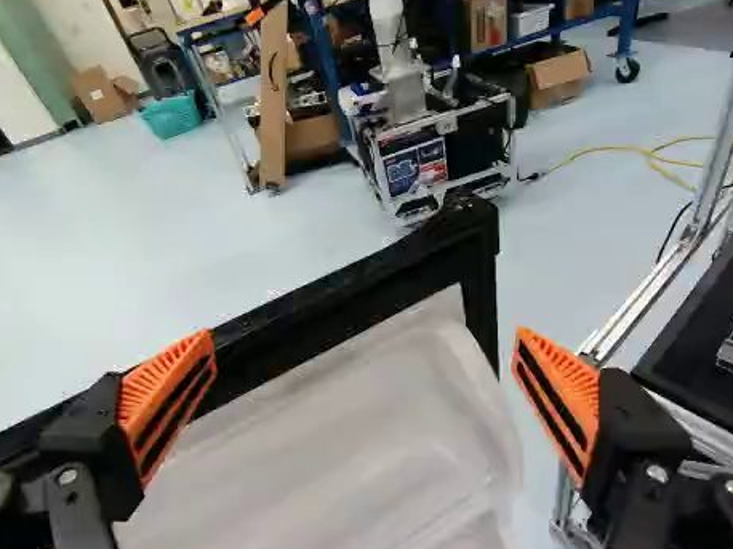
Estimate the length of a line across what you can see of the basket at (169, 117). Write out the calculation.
Actual span ≈ 48.3 cm
Endpoints: (149, 125), (196, 107)
Span in pixels = √((196 − 149)² + (125 − 107)²) = 50 px
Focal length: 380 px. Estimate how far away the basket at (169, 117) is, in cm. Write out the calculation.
Distance = focal length × actual span ÷ span in pixels = 380 × 48.3 ÷ 50 = 367.1 cm
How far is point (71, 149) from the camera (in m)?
4.608
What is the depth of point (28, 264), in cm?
228.1
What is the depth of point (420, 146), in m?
1.437
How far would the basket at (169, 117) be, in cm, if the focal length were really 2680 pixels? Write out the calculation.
Distance = focal length × actual span ÷ span in pixels = 2680 × 48.3 ÷ 50 = 2588.9 cm
